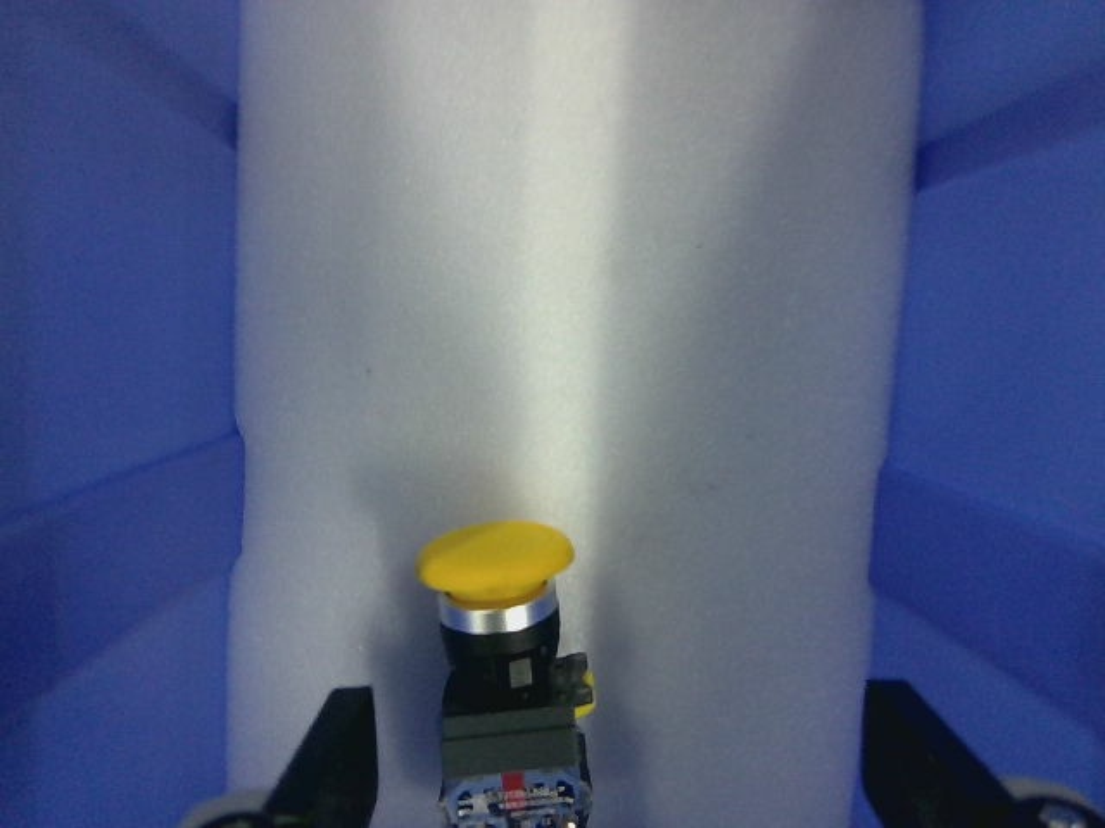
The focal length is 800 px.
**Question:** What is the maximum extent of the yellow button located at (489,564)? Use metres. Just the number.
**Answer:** 0.038

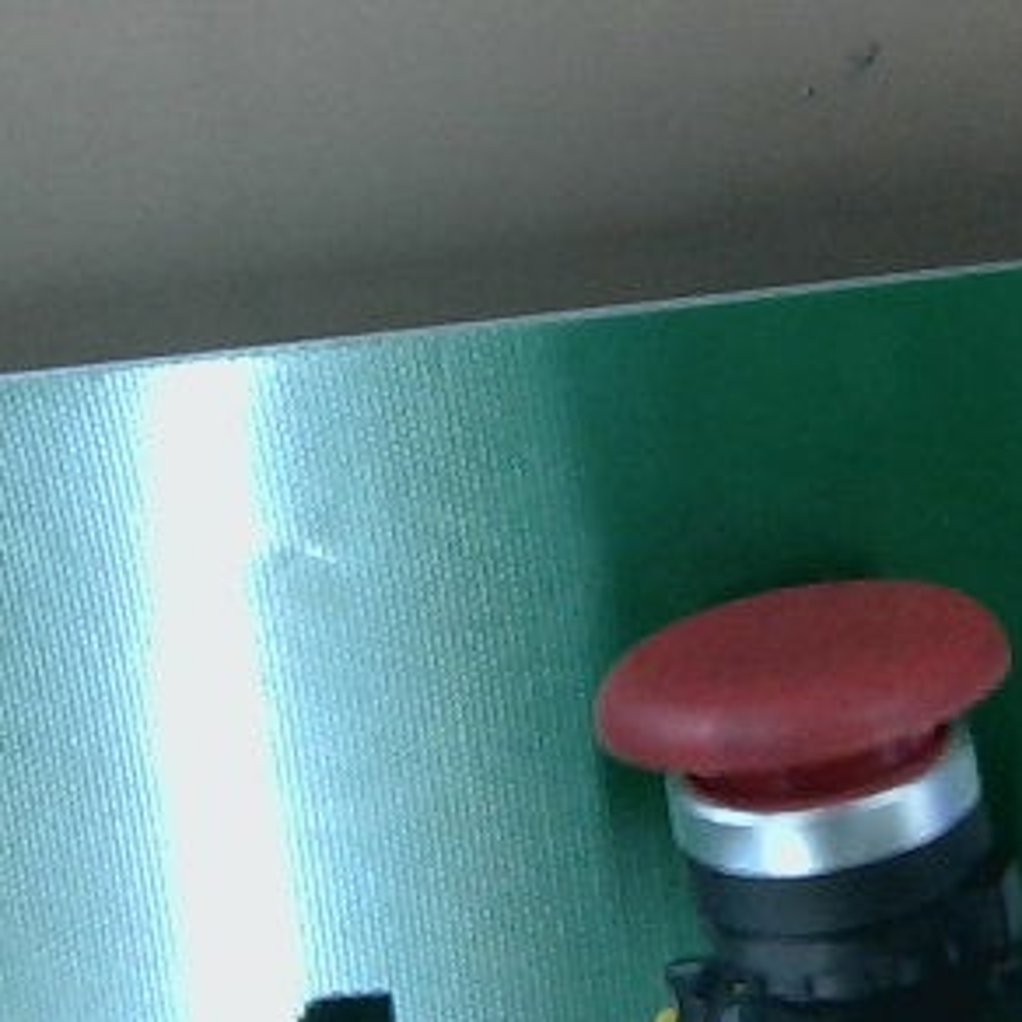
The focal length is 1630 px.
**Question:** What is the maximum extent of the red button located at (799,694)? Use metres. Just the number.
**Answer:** 0.041

